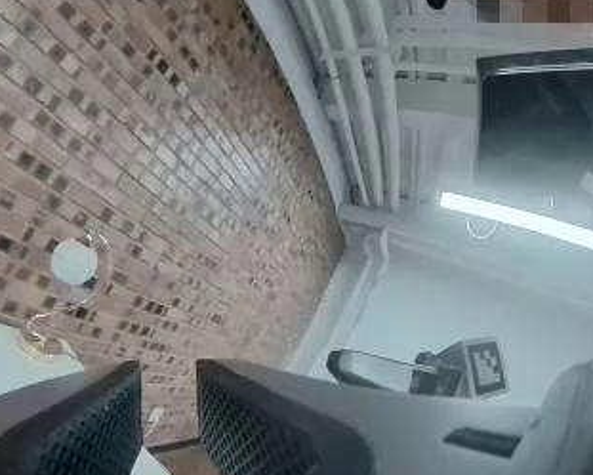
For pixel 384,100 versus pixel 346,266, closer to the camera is pixel 384,100.
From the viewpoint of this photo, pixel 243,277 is six feet away.
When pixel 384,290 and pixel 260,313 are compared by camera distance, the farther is pixel 384,290.
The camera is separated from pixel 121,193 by three feet.
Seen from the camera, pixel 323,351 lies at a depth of eleven feet.
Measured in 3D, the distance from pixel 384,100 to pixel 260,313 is five feet.
